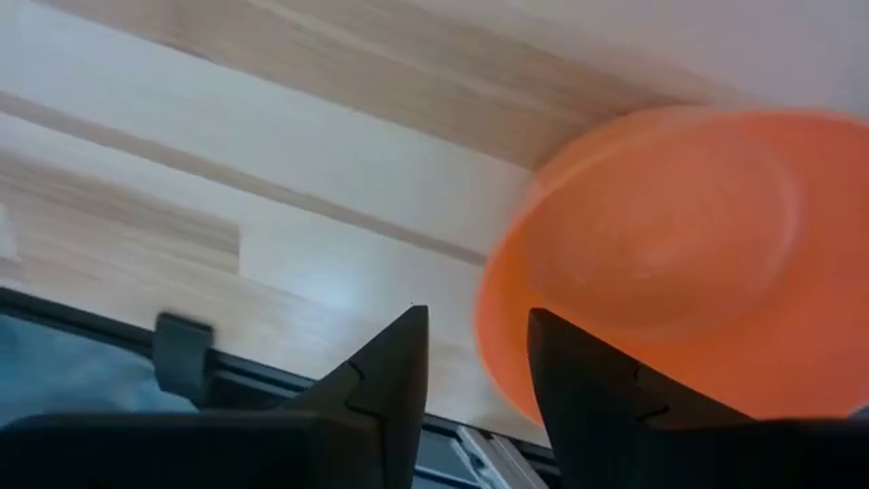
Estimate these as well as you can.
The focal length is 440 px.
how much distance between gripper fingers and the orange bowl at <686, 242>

Close to 8.7cm.

